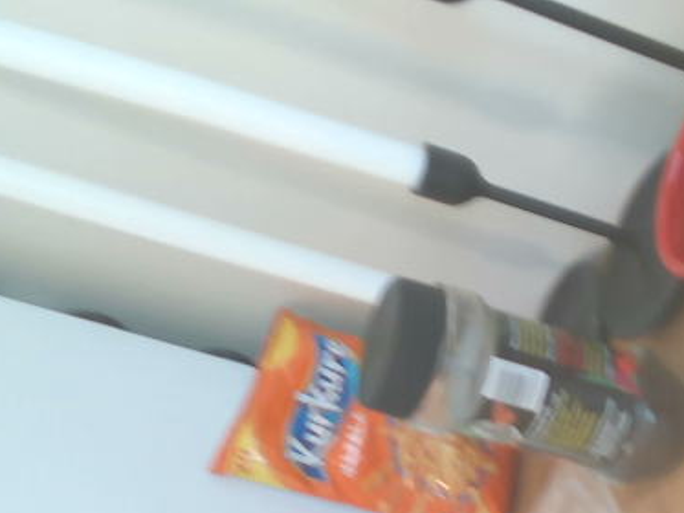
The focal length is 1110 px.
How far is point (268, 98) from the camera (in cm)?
66.7
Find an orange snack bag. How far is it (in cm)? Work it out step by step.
Pixel: (305, 438)
Opposite edges: (251, 392), (514, 461)
Size in the image = √((514 − 251)² + (461 − 392)²) = 272 px
True size ≈ 18.3 cm
Distance from the camera = focal length × true size / size in the image = 1110 × 18.3 / 272 = 74.7 cm
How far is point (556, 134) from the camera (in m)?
0.668
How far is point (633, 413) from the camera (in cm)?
52.0
